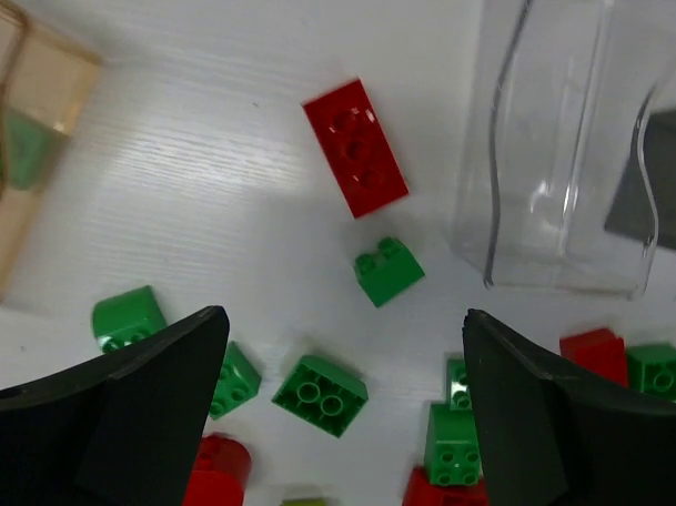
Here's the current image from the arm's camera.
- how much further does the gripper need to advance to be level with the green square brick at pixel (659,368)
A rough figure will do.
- The green square brick at pixel (659,368) is 4 centimeters ahead.
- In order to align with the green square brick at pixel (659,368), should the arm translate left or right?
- I'm going with right.
